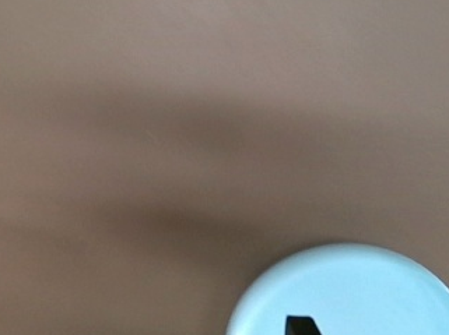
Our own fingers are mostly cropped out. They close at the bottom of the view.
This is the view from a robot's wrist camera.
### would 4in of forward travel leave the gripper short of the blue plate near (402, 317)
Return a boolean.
true

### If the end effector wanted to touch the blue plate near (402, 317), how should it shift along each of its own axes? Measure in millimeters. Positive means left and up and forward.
[-190, -107, 228]

